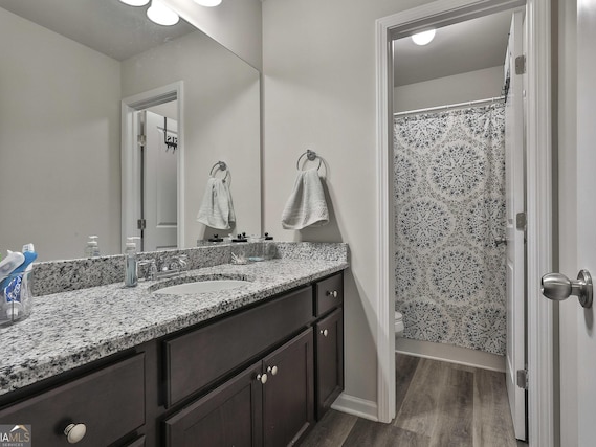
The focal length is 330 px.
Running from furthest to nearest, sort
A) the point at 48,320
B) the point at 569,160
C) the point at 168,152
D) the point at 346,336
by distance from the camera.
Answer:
the point at 346,336 → the point at 168,152 → the point at 569,160 → the point at 48,320

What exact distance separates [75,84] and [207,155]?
0.70 meters

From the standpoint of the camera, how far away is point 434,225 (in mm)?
2565

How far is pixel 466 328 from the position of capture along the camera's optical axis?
8.07 feet

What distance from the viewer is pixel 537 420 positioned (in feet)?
4.43

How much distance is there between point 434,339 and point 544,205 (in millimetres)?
1567

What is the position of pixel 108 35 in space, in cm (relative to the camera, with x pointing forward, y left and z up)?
(127, 73, 73)

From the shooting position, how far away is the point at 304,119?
1.98 meters

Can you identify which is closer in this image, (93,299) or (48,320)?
(48,320)

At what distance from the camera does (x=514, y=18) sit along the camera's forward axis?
5.08 feet

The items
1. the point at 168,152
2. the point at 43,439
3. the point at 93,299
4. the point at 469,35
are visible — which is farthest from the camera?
the point at 469,35

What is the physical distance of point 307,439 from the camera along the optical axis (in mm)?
1599

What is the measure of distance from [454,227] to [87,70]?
2.43m

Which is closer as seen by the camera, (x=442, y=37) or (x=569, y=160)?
(x=569, y=160)

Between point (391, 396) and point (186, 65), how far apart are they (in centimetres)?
201

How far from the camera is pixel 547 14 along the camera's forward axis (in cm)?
132

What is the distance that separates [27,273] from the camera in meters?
0.79

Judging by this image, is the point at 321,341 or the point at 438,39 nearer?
the point at 321,341

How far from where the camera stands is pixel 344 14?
6.08 feet

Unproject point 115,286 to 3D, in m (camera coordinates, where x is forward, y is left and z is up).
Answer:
(1.16, 0.64, -0.22)

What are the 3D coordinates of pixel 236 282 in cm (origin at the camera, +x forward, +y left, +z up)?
(141, 27, -25)

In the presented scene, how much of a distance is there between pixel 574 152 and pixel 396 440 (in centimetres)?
148

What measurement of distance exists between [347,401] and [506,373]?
3.74 feet
